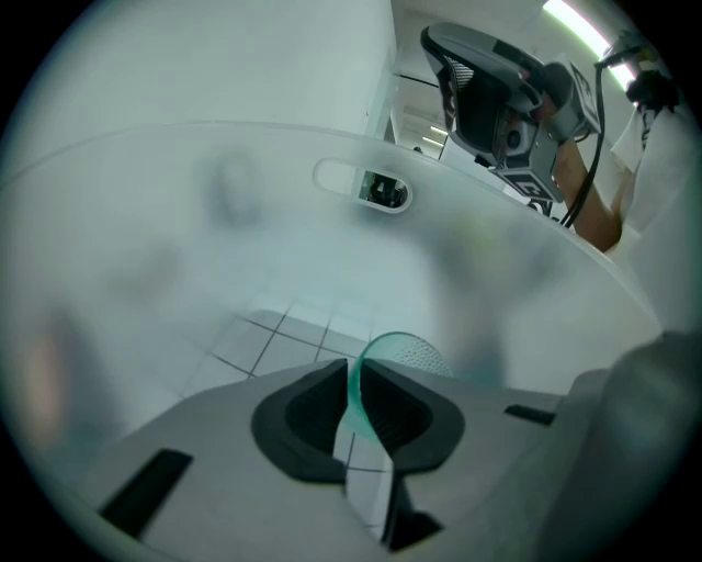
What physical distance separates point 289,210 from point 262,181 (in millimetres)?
38

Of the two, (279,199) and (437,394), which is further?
(279,199)

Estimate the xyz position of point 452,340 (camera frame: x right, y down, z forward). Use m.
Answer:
(0.145, 0.088, 0.210)

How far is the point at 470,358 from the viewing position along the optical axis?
0.216 meters

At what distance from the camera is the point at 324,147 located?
11.1 centimetres

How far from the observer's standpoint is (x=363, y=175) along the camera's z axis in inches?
4.84

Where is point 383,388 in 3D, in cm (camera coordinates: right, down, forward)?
(1.7, 5.8, 7.9)

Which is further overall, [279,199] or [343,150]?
[279,199]

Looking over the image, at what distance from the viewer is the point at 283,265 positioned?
189mm

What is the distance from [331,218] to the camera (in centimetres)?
14.9

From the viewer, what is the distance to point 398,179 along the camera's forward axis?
0.118m

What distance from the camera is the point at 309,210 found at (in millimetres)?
147

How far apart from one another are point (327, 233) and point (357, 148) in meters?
0.080

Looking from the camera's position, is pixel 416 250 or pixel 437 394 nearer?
pixel 437 394

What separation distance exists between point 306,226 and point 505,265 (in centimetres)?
21.0

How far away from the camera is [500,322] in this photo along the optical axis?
173 mm

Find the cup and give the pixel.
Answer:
(386,355)

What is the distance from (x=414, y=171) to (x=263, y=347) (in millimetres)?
263
